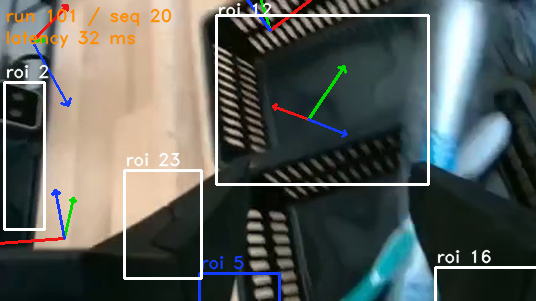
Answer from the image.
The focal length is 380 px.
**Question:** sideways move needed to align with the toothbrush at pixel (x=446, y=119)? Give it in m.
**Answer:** Roughly 0.057 meters to the right.

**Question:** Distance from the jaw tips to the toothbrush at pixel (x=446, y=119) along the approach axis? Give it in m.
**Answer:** 0.056 meters.

